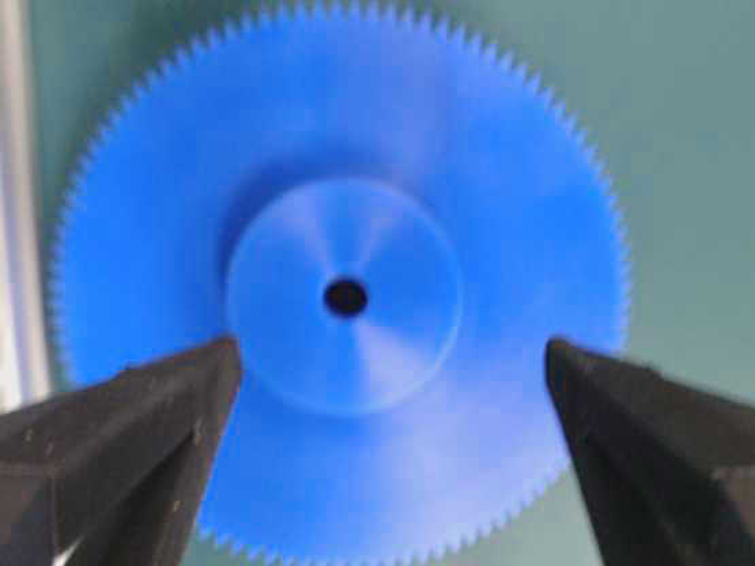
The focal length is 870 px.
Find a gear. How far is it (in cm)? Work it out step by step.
Pixel: (346, 189)
Endpoints: (163, 67), (535, 497)
Size in the image = √((535 - 163)² + (497 - 67)²) = 569 px
True size ≈ 14.8 cm
Distance = focal length · true size / size in the image = 870 · 14.8 / 569 = 22.6 cm
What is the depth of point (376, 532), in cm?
23.2
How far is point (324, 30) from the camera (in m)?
0.218
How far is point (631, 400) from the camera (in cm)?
12.0
